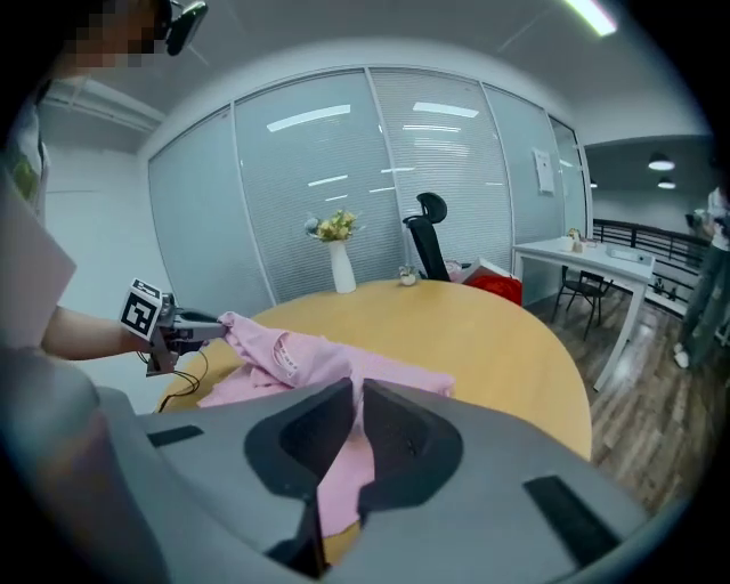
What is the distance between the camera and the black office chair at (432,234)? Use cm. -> 71.9
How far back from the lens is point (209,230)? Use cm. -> 104.0
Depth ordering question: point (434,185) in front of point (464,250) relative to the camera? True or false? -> True
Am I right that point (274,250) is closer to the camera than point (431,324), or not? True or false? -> False
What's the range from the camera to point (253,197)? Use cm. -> 102.2
